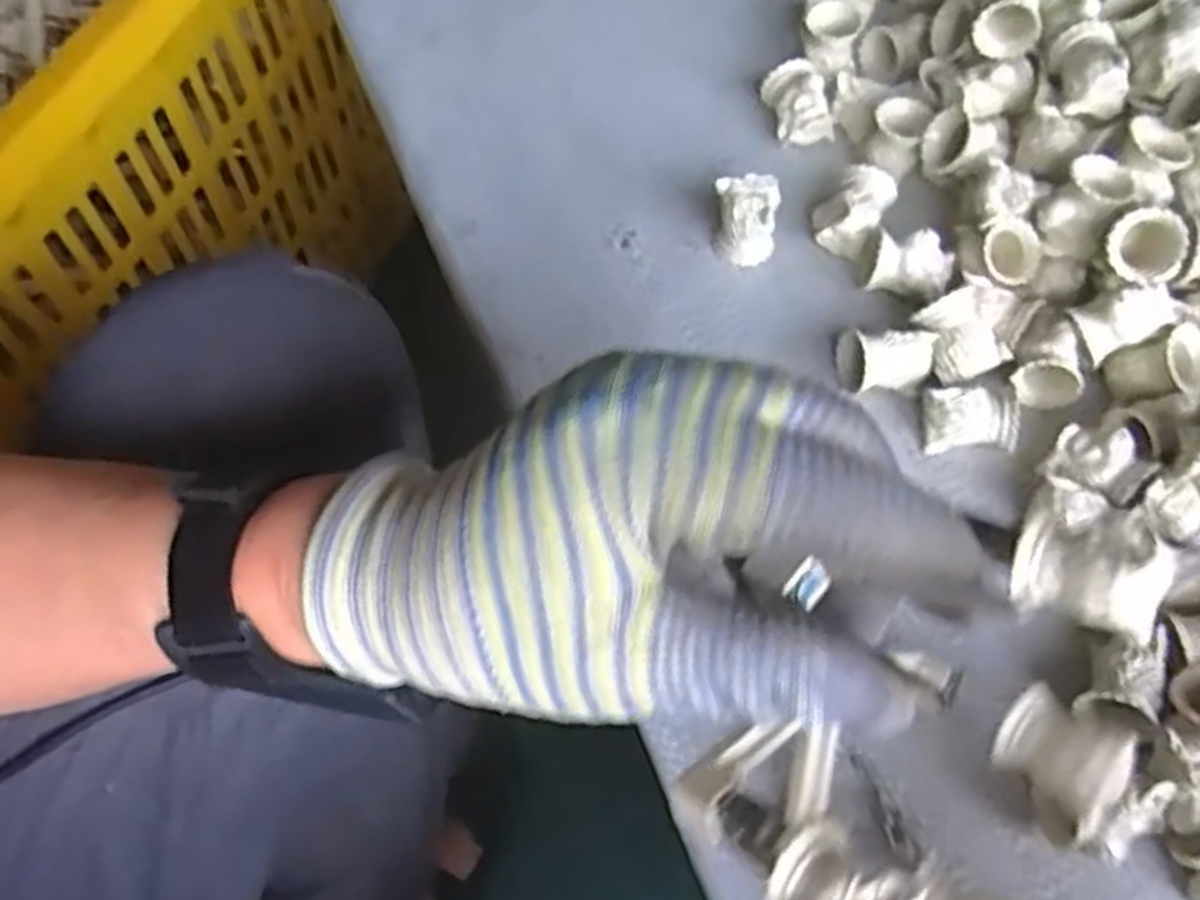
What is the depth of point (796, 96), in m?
0.413
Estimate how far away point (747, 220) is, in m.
0.383
